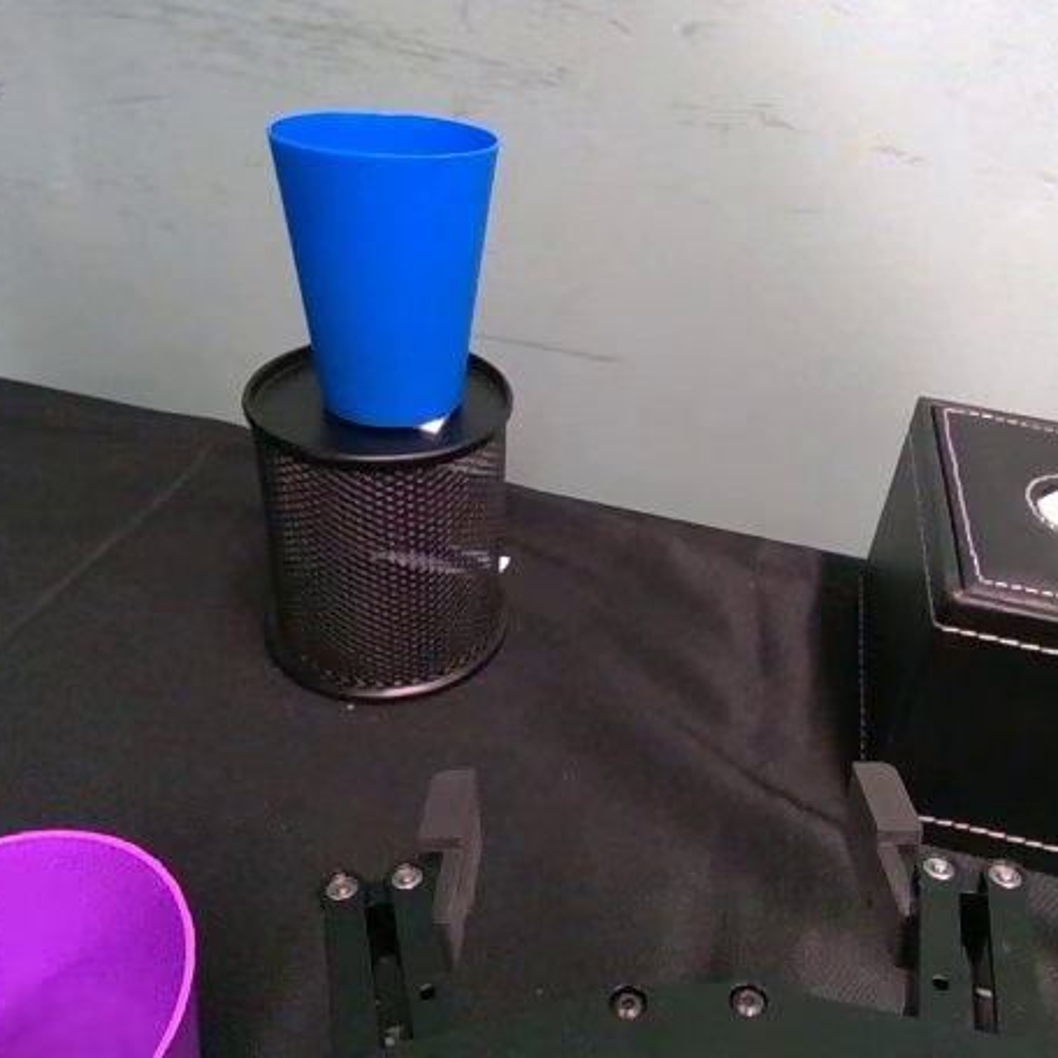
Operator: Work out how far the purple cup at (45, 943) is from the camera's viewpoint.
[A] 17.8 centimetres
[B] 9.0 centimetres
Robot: [A] 17.8 centimetres
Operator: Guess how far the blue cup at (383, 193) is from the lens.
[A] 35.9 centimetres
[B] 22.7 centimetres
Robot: [B] 22.7 centimetres
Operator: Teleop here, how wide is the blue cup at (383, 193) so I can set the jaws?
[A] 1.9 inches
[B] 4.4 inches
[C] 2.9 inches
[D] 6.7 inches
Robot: [A] 1.9 inches
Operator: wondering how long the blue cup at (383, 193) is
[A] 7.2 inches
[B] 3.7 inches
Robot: [B] 3.7 inches
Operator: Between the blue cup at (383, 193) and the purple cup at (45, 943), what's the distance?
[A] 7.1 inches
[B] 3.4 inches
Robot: [A] 7.1 inches
